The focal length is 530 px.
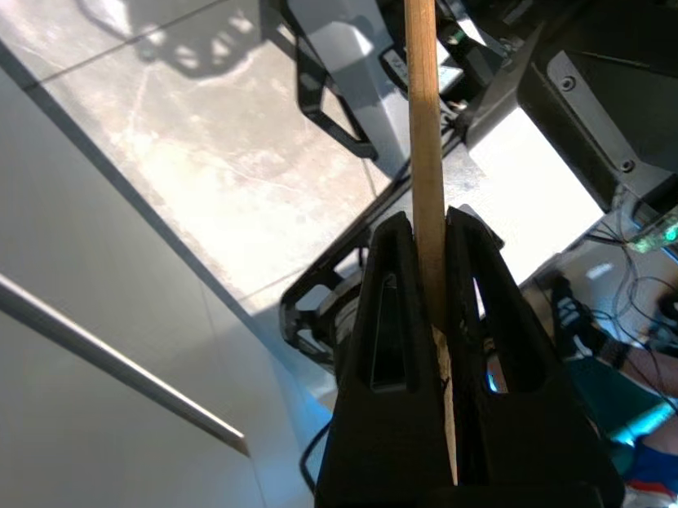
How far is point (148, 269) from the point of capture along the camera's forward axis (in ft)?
2.583

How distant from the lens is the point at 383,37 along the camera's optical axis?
0.617 m

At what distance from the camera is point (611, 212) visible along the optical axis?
1.492 ft

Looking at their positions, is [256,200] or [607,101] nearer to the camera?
[607,101]

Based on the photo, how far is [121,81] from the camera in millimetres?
834

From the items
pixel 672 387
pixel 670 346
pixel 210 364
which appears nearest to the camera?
pixel 210 364

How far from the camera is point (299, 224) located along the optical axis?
1.202 m

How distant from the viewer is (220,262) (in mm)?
1196

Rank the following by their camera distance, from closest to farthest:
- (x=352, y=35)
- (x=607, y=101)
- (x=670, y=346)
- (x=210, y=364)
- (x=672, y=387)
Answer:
(x=607, y=101), (x=352, y=35), (x=210, y=364), (x=672, y=387), (x=670, y=346)

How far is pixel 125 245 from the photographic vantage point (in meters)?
0.749

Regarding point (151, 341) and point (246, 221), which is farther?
point (246, 221)

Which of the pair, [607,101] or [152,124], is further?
[152,124]

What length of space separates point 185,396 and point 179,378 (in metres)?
0.027

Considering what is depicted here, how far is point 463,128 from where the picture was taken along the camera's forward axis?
41.5 cm

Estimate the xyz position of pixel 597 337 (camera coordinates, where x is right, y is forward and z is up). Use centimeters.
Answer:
(89.6, 177.4, -29.4)

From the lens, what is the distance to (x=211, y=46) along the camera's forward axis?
0.843 m

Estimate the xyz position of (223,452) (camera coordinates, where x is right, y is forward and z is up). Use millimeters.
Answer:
(-147, 688, -255)

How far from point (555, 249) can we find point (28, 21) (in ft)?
2.371

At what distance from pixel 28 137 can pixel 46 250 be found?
17.7 centimetres

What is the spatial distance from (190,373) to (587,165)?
556 mm

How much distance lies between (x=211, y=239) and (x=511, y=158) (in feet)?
2.716

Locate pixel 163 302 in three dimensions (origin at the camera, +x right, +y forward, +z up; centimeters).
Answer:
(-25.0, 78.0, -7.1)

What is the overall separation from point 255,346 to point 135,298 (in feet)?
1.842
